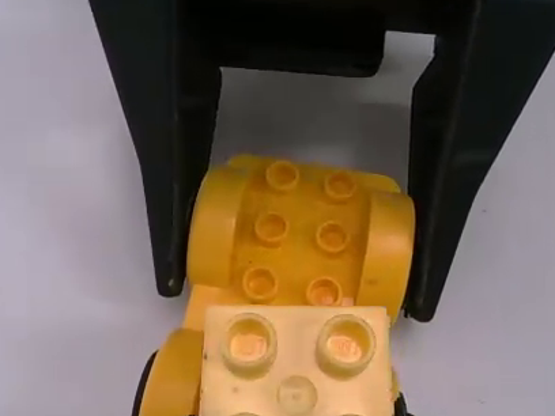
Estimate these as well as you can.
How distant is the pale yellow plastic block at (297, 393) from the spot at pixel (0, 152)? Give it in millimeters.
142 mm
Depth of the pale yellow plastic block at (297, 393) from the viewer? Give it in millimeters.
87 mm
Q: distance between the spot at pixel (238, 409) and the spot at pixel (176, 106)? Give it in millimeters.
71 mm
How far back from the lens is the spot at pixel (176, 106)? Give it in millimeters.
125 mm
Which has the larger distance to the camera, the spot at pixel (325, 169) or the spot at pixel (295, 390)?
the spot at pixel (325, 169)
